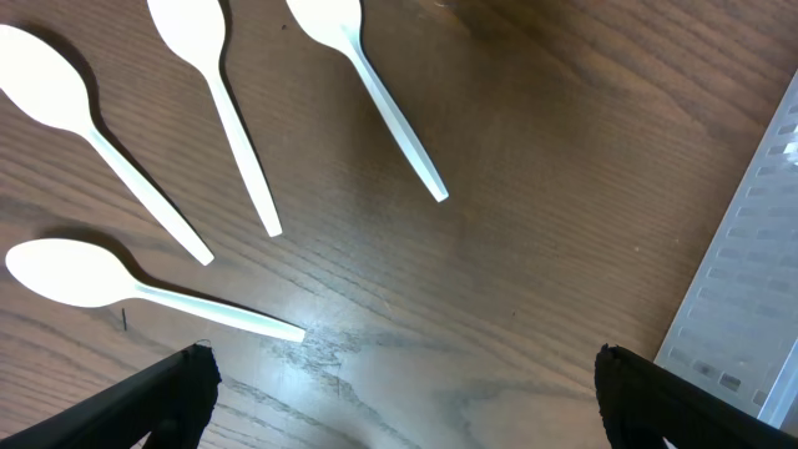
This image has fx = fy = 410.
Would a small leftward shift of the gripper, as seen by the wrist camera, take it toward or away from the cutlery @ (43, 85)?
=> Toward
Is the gripper's right side, from the camera's view, the side facing the cutlery?
=> No
